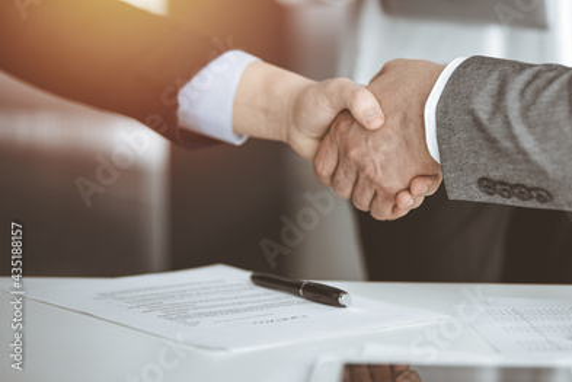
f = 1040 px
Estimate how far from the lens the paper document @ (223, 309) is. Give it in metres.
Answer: 0.807 m
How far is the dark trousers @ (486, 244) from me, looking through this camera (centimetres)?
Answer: 131.9 cm
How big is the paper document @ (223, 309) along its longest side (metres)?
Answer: 0.323 m
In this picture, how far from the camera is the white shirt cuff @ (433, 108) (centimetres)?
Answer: 92.5 cm
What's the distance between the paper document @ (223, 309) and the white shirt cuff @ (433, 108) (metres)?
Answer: 0.262 m
